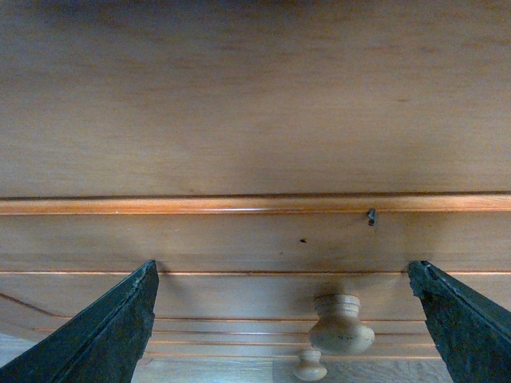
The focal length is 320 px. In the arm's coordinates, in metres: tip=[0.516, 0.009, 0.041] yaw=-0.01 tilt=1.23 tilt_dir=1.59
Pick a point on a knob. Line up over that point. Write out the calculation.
Knob: pixel (342, 331)
Spot straight below the gripper: (280, 266)
Error right in the picture ≈ 0.021 m
Error up in the picture ≈ -0.012 m
Picture right, in the arm's axes = (cos(yaw), sin(yaw)) = (cos(-0.01), sin(-0.01)) = (1.000, -0.010)
Picture up, in the arm's axes = (-sin(yaw), cos(yaw)) = (0.010, 1.000)
Move = error right · picture right + error up · picture up = 0.021 · (1.000, -0.010) + (-0.012) · (0.010, 1.000) = (0.021, -0.012) m
Goal = tip + move = (0.516, 0.009) + (0.021, -0.012) = (0.537, -0.003) m
Distance to move = √(0.021² + (-0.012)²) = 0.024 m
Lined up already (within 0.02 m)? 0.024 ≥ 0.02, so no
